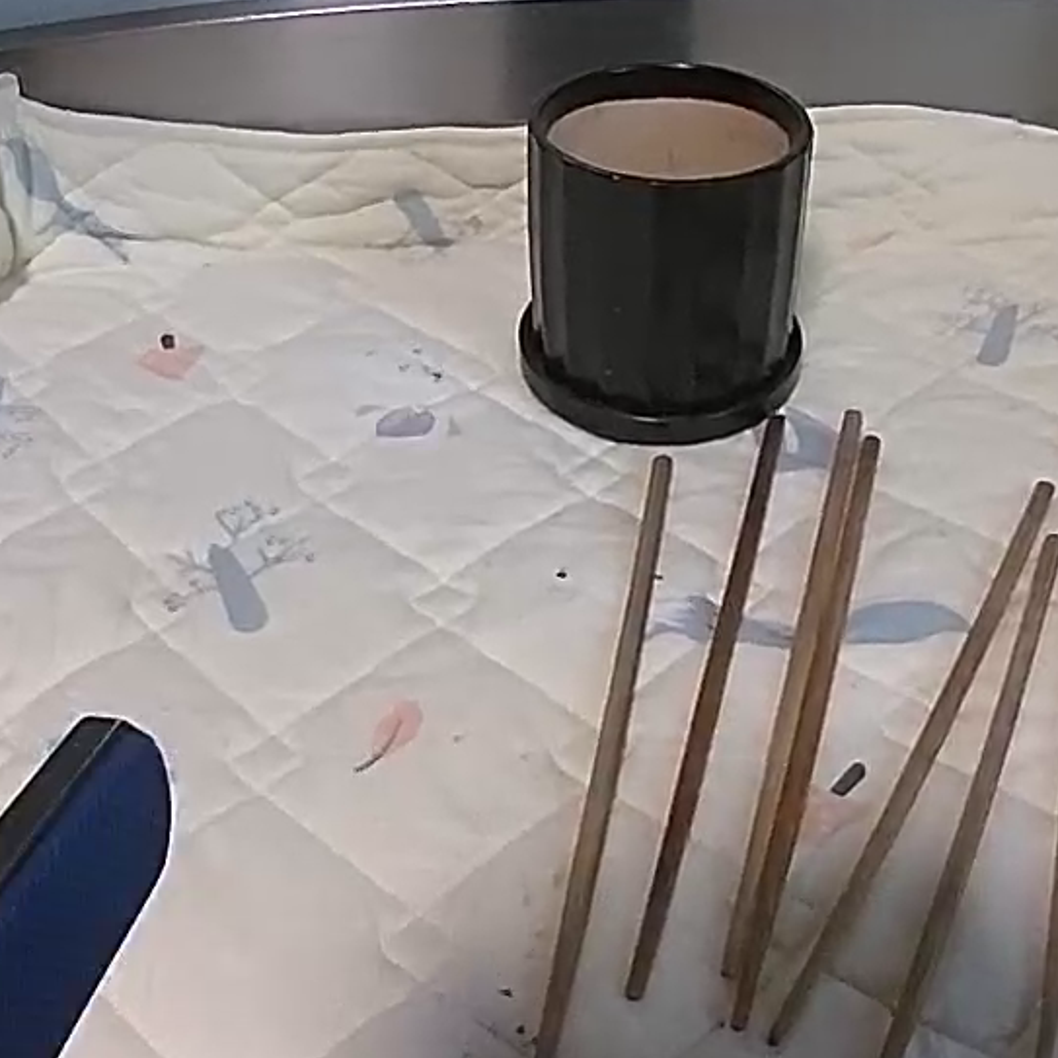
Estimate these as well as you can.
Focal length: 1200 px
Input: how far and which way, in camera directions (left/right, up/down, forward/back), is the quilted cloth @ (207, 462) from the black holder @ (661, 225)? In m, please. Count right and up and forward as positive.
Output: -0.171, -0.083, 0.033
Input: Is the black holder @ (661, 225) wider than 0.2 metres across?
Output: No.
